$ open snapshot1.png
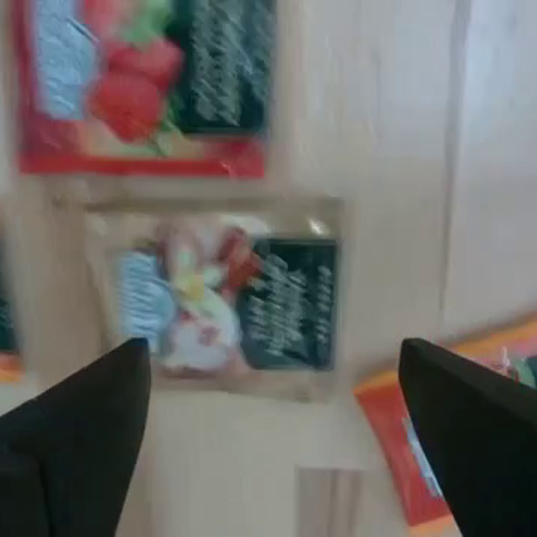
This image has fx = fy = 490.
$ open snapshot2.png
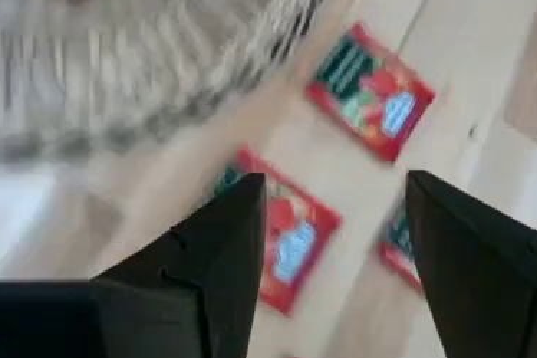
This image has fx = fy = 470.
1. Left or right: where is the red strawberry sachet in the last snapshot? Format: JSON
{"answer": "right"}
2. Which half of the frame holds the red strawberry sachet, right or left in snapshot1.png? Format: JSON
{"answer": "left"}
